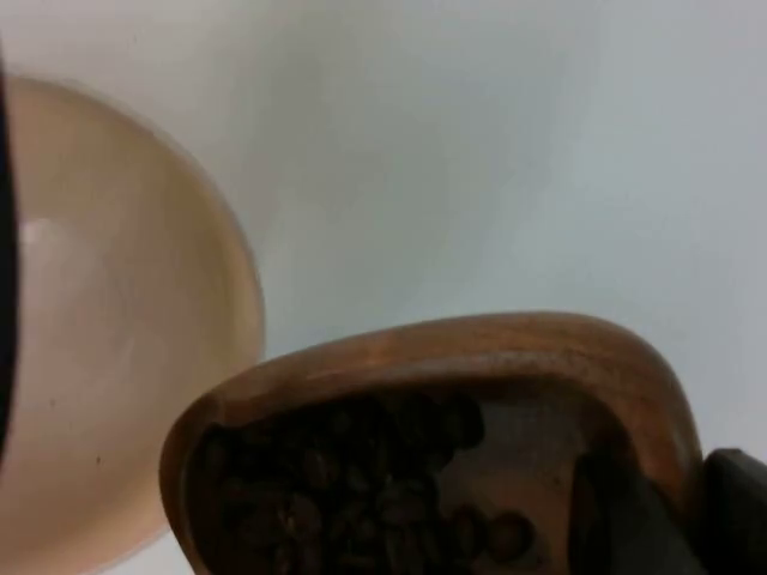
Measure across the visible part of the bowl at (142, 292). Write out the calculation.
True span ≈ 17.3 cm
Edges: (128, 551), (136, 122)
Apparent span = √((136 − 128)² + (551 − 122)²) = 429 px
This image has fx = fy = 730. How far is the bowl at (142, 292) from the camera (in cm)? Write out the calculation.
Depth = focal length × true span ÷ apparent span = 730 × 17.3 ÷ 429 = 29.4 cm
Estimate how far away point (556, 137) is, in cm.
34.7
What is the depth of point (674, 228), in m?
0.362
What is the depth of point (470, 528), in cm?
13.1
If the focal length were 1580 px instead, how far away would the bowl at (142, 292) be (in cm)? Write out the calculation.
Depth = focal length × true span ÷ apparent span = 1580 × 17.3 ÷ 429 = 63.7 cm
